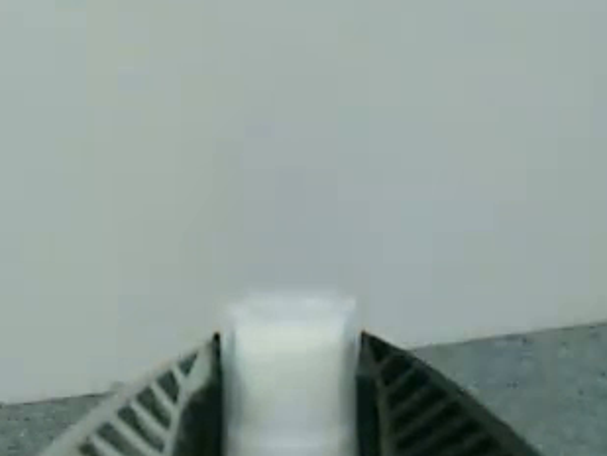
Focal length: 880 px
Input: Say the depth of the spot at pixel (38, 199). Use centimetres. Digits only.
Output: 50.1
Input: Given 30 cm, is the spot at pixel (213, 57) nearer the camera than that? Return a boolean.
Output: False
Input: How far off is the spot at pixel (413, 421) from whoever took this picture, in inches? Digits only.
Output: 4.3
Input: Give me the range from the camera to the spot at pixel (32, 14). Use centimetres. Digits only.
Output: 46.7
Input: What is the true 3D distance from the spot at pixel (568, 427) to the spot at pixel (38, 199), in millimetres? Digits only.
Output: 379
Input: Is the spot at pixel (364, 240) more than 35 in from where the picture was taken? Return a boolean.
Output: False
